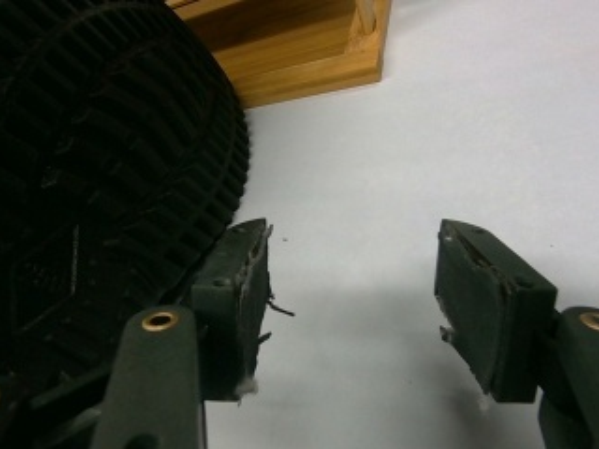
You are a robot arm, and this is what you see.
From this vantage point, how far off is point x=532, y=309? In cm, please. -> Close to 6.4 cm.
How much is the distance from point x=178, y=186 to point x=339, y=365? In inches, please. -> Somewhere around 3.6 in.
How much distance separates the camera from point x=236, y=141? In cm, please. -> Depth: 20.1 cm.
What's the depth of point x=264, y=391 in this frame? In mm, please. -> Looks like 127 mm.
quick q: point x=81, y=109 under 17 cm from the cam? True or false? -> true
